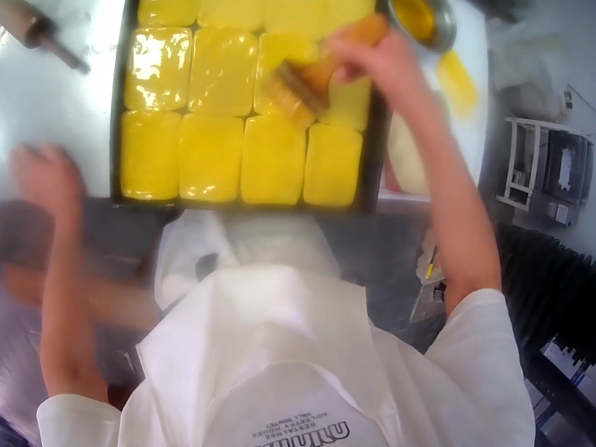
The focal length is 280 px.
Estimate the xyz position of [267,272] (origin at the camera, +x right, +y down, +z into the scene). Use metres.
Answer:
(-0.034, 0.056, 0.311)

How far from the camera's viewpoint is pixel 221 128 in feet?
1.222

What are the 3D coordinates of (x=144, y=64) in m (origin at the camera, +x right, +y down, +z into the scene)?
(-0.212, -0.228, 0.302)

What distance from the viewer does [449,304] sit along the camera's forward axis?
317 millimetres

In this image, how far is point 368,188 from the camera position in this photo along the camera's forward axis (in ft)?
1.440

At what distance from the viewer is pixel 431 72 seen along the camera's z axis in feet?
1.705

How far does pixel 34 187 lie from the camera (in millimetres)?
272

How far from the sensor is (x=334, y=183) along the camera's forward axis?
449 mm

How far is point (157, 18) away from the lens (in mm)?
275

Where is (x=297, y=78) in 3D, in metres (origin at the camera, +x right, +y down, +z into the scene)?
(0.005, -0.203, 0.350)

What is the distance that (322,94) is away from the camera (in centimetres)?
35.0

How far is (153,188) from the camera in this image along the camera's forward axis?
1.210ft

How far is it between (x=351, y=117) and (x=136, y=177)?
347mm
